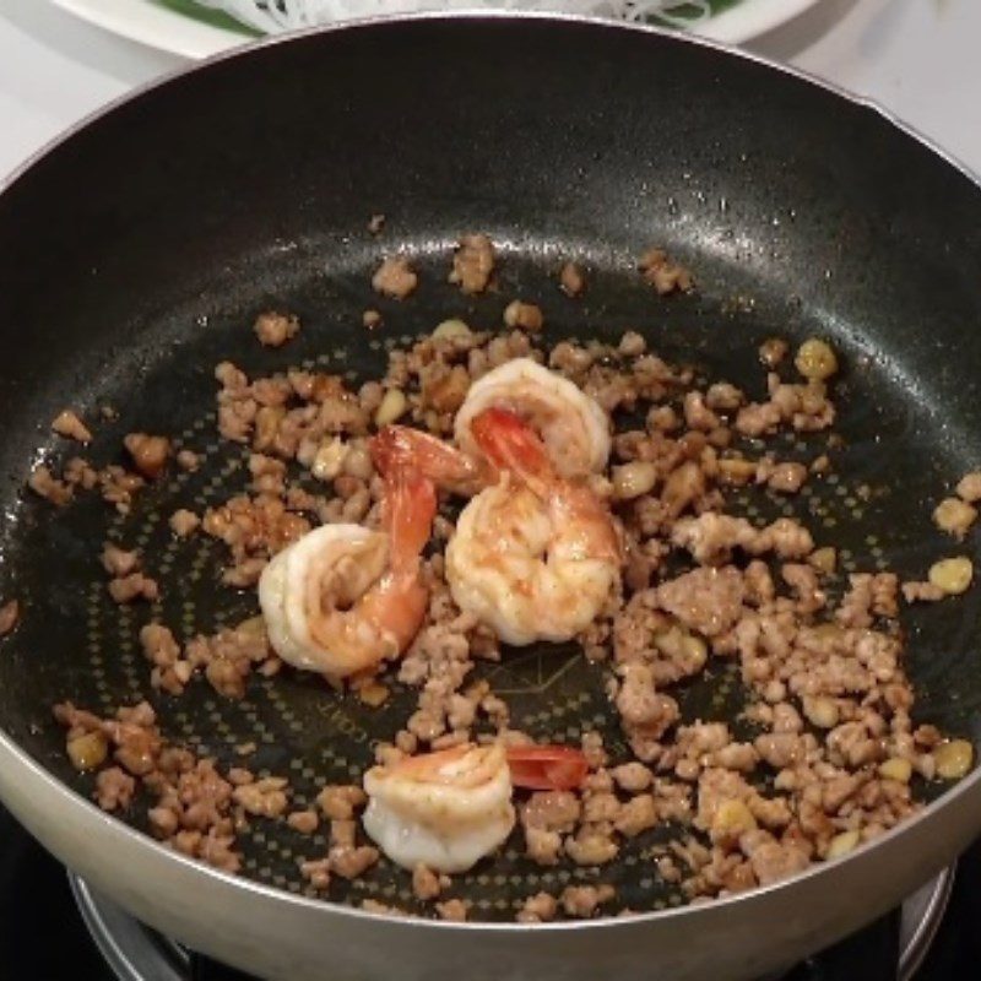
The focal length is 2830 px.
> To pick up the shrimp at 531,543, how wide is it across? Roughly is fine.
about 4 cm
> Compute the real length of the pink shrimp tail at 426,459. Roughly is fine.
about 3 cm
